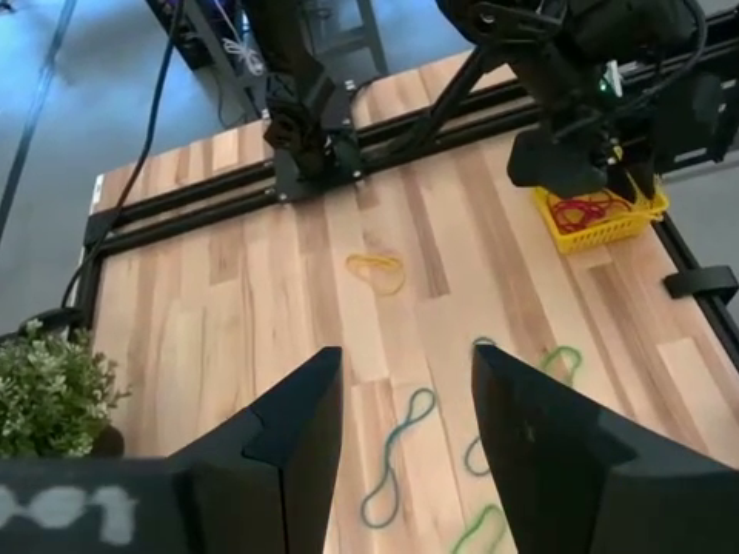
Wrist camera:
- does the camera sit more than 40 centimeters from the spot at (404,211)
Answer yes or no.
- Yes.
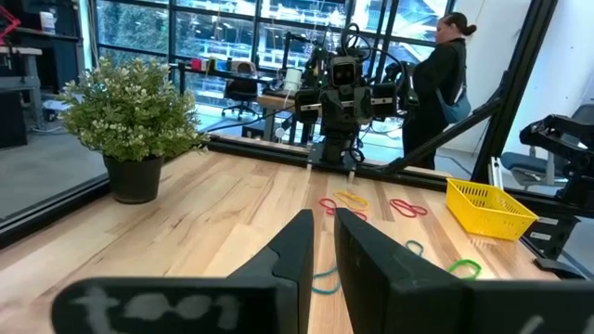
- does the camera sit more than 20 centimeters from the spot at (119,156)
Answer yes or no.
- Yes.
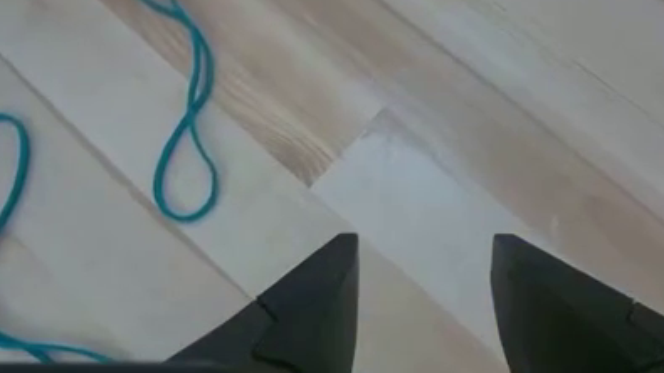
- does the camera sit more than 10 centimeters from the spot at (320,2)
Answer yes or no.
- Yes.
